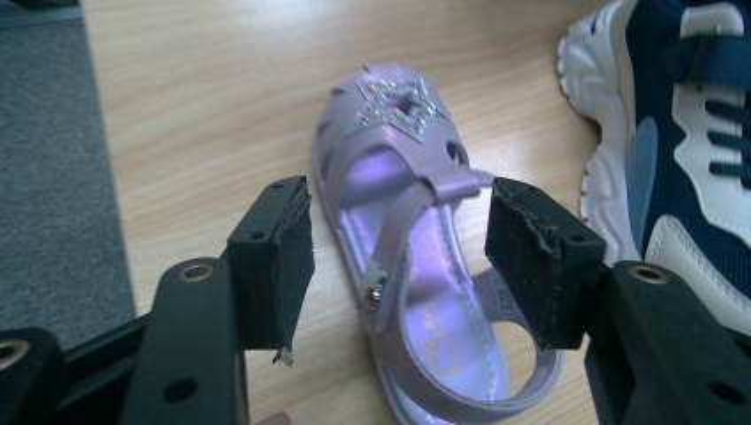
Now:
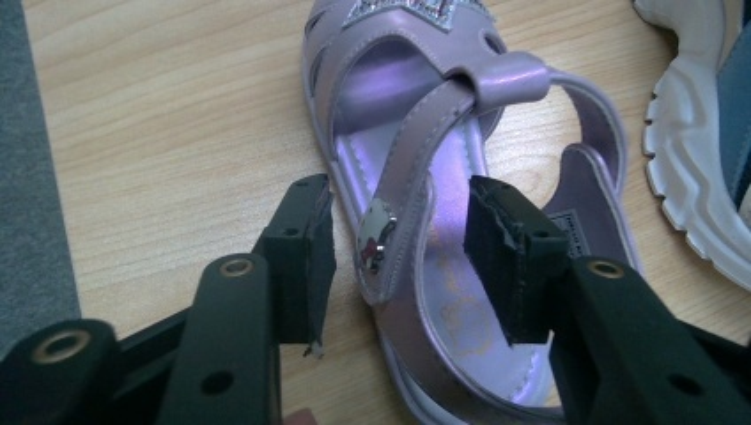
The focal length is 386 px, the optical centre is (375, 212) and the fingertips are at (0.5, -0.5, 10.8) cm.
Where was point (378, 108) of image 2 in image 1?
[373, 189]
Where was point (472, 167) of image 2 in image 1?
[444, 232]
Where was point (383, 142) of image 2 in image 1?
[378, 215]
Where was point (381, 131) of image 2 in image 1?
[376, 207]
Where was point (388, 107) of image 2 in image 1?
[382, 188]
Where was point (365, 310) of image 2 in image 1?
[365, 347]
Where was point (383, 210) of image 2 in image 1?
[378, 268]
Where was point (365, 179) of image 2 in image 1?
[363, 243]
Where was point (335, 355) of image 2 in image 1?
[336, 383]
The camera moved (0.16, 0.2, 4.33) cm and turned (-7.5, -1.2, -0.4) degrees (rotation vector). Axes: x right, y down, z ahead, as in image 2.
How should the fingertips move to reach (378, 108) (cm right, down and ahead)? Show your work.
Match in image 1: (373, 189)
Lens distortion: small
Without the rotation = (373, 189) rotated by (7.5, 1.2, 0.4) degrees = (381, 138)
Parallax in y = 138 − 108 = 30 px
Pixels from centre = 138 − 212 = -74 px
Depth = (focal length × move down − pixels from centre × move ahead) / parallax = (386 × 0.2 − (-74) × 4.33) / 30 = (77.2 − (-320.42)) / 30 = 397.62 / 30 = 13.3 cm
Right of the camera = (x − centre x) × depth / focal length = (378 − 375) × 13.3 / 386 = 0.1 cm
Down from the camera = (y − centre y) × depth / focal length = (108 − 212) × 13.3 / 386 = -3.6 cm
From the fingertips = (right, down, depth) − fingertips = (0.1, -3.6, 13.3) − (0.5, -0.5, 10.8) = (-0.4, -3.1, 2.5) cm
If I closed now, would that point be between the fingertips? no
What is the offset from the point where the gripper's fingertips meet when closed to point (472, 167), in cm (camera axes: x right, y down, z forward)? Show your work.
Match in image 1: (444, 232)
Lens distortion: small
Without the rotation = (444, 232) rotated by (7.5, 1.2, 0.4) degrees = (453, 182)
Parallax in x = 453 − 472 = -19 px
Pixels from centre = 453 − 375 = 78 px
Depth = (focal length × move right − pixels from centre × move ahead) / parallax = (386 × 0.16 − 78 × 4.33) / (-19) = (61.76 − 337.74) / (-19) = -275.98 / (-19) = 14.5 cm
Right of the camera = (x − centre x) × depth / focal length = (472 − 375) × 14.5 / 386 = 3.6 cm
Down from the camera = (y − centre y) × depth / focal length = (167 − 212) × 14.5 / 386 = -1.7 cm
From the fingertips = (right, down, depth) − fingertips = (3.6, -1.7, 14.5) − (0.5, -0.5, 10.8) = (3.1, -1.2, 3.7) cm
If I closed now, would that point be between the fingertips? no
